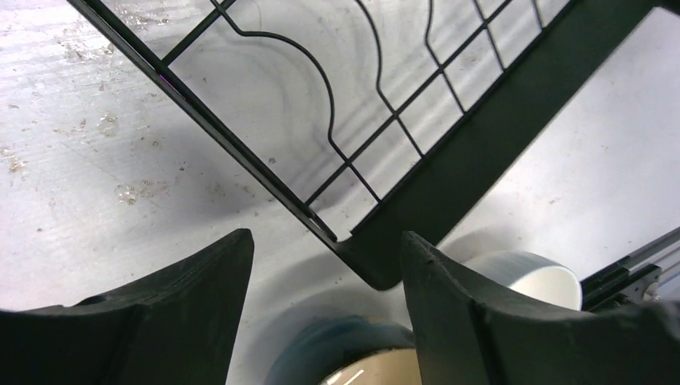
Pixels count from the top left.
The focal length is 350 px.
(1) Determine the distance from the surface at [229, 208] to the surface at [518, 38]. (in cm)
Solution: ~21.7 centimeters
(2) Which object has the greater depth, the surface at [675, 265] or the surface at [666, 162]?
Solution: It would be the surface at [675, 265].
(3) Tell me if the surface at [518, 38] is farther away than the surface at [229, 208]. Return a boolean.
Solution: true
(4) depth from camera for the surface at [195, 226]
(in cm)
Solution: About 18.4 centimeters.
(5) What distance is the surface at [117, 79] from the camera at? (in cm)
Solution: Approximately 14.9 centimeters.
(6) Find the depth of the surface at [648, 344]. (in cm)
Solution: Maybe 3.3 centimeters.
(7) How far does the surface at [666, 162] sit from the surface at [675, 265]? (in cm)
Solution: 19.6 centimeters or so.
